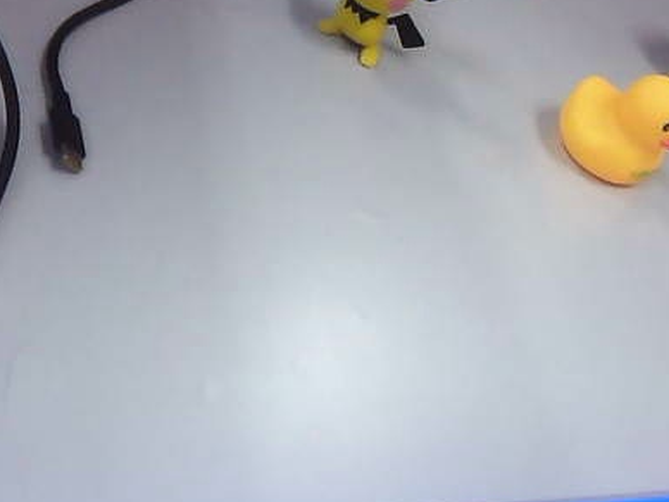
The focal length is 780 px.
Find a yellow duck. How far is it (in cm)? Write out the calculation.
Pixel: (618, 130)
Endpoints: (625, 90), (625, 185)
Size in the image = 185 - 90 = 95 px
True size ~ 3.8 cm
Depth = focal length * true size / size in the image = 780 * 3.8 / 95 = 31.2 cm
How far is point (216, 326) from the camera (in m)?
0.232
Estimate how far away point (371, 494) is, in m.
0.212
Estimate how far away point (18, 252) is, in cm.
22.9
